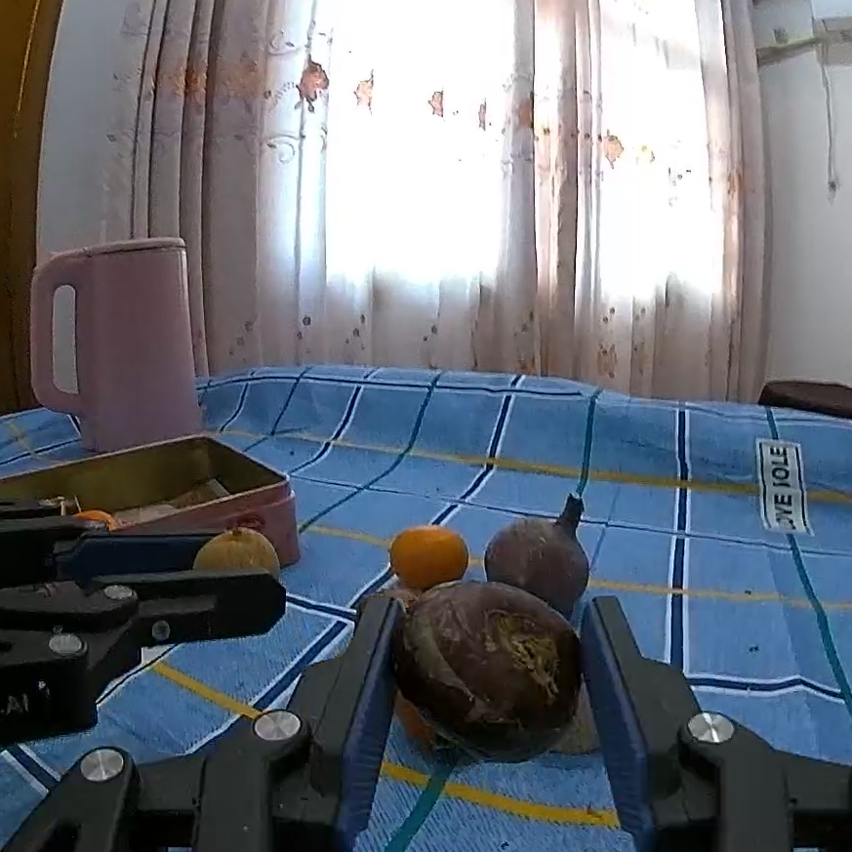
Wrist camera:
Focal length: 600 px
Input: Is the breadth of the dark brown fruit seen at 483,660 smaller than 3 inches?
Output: yes
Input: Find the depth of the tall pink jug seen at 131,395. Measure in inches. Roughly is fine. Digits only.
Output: 21
